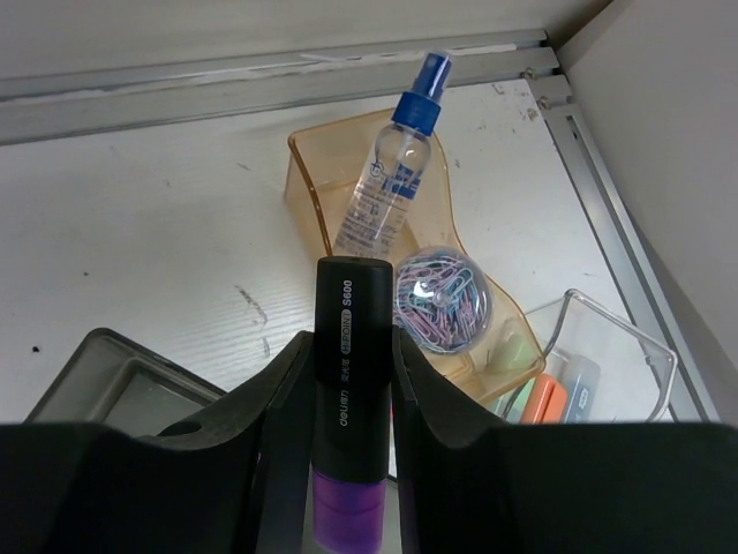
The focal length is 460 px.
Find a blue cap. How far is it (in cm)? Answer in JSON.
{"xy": [416, 112], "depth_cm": 23.4}
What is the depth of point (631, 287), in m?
0.370
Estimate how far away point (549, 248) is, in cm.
33.5
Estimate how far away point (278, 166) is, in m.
0.291
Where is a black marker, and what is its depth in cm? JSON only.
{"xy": [352, 343], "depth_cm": 13.2}
